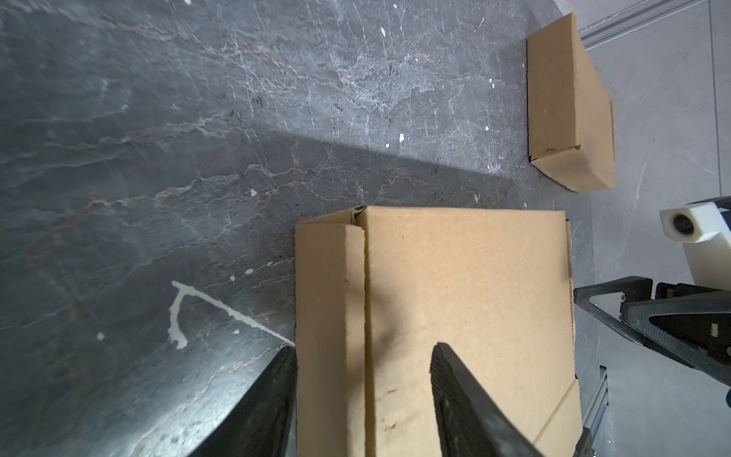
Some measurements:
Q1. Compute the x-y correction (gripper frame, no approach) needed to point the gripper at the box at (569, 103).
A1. 0.252 meters right, 0.063 meters up.

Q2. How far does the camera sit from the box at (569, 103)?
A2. Roughly 0.309 meters.

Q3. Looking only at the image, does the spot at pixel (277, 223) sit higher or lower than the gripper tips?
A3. Higher.

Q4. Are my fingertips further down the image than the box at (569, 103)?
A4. Yes.

